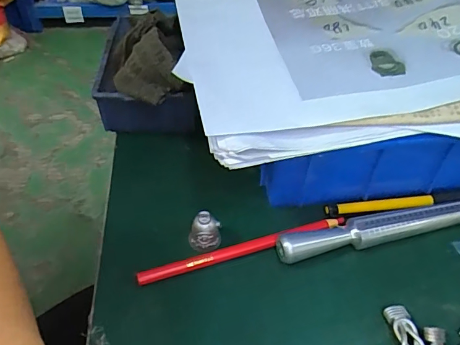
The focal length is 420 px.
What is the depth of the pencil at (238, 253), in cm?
32.8
